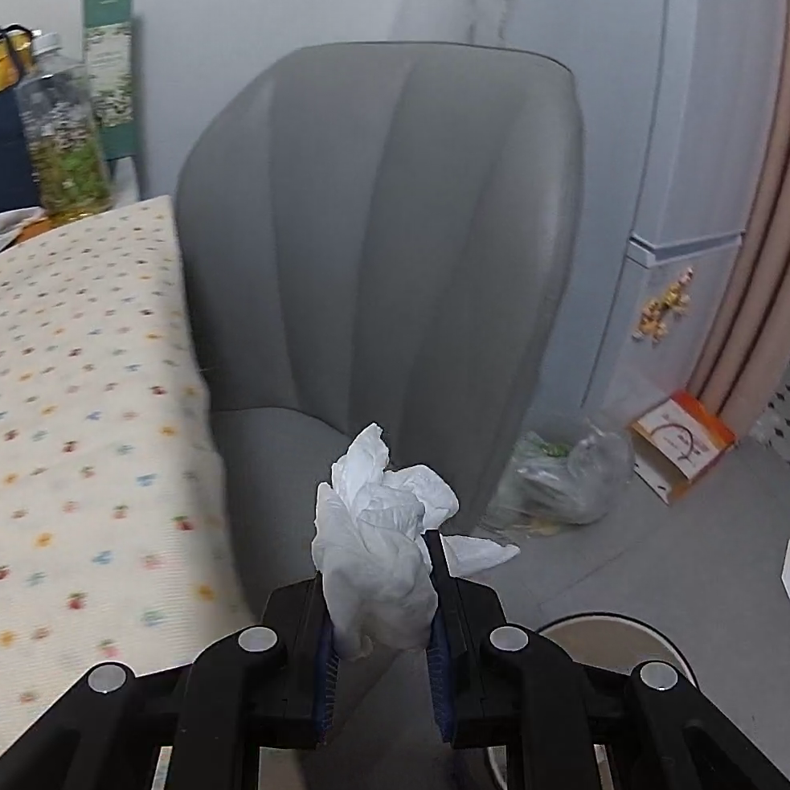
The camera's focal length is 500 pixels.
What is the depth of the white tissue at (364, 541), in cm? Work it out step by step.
Physical span ≈ 2.5 cm
Edges: (316, 531), (428, 556)
Span in the image = √((428 - 316)² + (556 - 531)²) = 115 px
Depth = focal length × physical span / span in the image = 500 × 2.5 / 115 = 10.9 cm
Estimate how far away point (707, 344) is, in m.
1.073
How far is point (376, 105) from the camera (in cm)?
43.3
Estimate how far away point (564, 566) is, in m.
0.940
